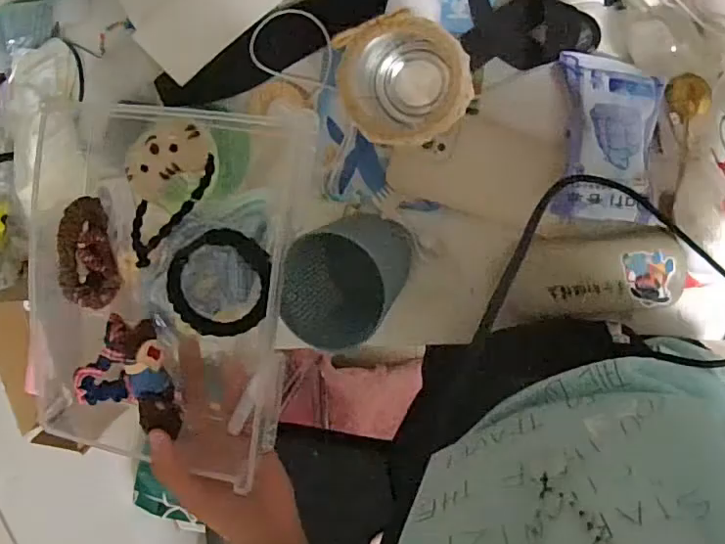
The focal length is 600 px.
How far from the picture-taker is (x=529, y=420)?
377mm

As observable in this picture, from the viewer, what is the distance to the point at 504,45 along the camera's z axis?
465 mm

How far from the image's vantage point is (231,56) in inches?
20.92

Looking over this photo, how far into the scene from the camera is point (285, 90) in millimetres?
535

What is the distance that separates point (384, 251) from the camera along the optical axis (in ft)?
1.79

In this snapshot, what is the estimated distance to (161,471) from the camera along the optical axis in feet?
1.08

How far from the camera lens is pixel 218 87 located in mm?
544

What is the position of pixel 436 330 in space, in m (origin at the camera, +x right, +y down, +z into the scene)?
(0.068, 0.055, 0.553)

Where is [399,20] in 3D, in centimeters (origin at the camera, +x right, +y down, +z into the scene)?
(1.7, -16.9, 37.8)

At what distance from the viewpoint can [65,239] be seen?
0.33 metres

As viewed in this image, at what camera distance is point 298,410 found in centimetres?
135.4
